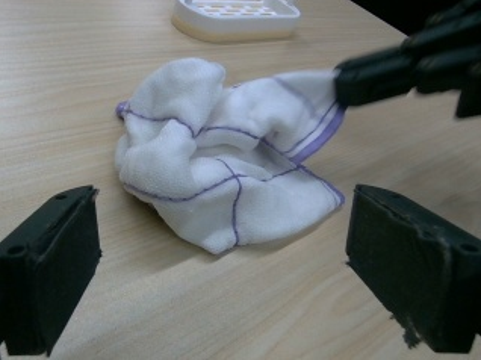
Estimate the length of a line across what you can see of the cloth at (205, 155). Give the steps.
True size ≈ 11.4 cm
Edge pixels: (115, 154), (306, 157)
Apparent size = √((306 - 115)² + (157 - 154)²) = 191 px
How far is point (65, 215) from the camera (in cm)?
7.9
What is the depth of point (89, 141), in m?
0.197
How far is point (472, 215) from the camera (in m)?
0.255
